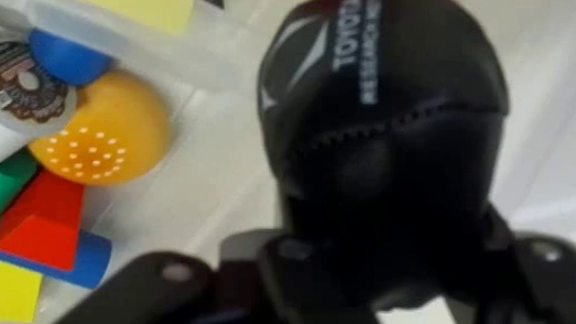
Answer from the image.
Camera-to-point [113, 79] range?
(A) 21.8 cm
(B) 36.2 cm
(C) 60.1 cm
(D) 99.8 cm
(B) 36.2 cm
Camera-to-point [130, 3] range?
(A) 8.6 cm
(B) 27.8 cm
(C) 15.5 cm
(B) 27.8 cm
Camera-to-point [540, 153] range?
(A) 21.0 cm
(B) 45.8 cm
(B) 45.8 cm
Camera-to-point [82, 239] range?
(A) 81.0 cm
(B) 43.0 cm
(B) 43.0 cm
